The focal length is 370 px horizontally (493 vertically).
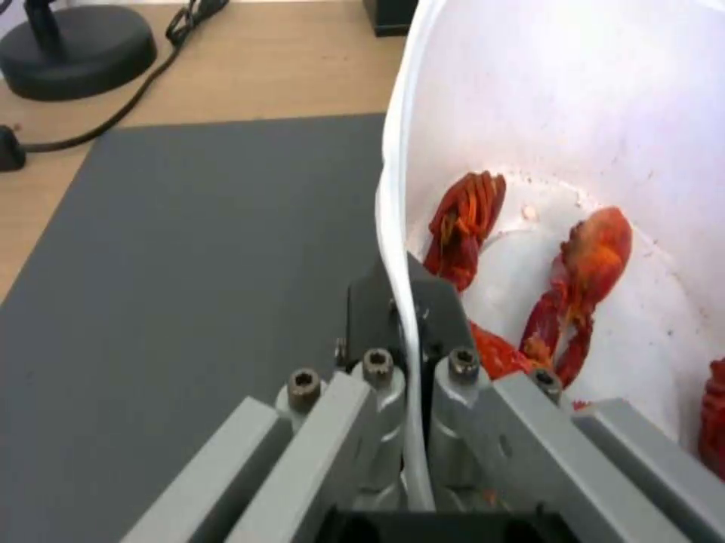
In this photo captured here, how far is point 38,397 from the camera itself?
0.20m

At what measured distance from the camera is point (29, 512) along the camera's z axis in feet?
0.55

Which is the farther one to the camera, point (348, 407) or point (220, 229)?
point (220, 229)

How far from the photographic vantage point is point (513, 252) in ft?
0.70

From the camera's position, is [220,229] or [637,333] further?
[220,229]

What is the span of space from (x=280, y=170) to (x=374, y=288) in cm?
20.7

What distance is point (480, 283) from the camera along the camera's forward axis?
207mm

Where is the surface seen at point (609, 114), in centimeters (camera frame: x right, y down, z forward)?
(13.6, -6.6, 19.9)

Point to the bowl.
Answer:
(573, 121)

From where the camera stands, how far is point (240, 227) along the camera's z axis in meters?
0.27

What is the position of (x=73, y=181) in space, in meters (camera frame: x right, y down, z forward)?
(-0.234, -0.057, 0.295)

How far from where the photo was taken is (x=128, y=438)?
7.32 inches

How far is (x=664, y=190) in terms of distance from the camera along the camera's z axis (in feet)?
0.64

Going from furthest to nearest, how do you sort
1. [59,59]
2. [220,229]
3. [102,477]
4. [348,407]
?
[59,59] > [220,229] > [102,477] > [348,407]

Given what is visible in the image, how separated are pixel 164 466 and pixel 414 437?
0.14 metres

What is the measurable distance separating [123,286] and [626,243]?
0.964 feet

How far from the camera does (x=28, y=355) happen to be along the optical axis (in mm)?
208

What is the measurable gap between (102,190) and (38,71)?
0.540 ft
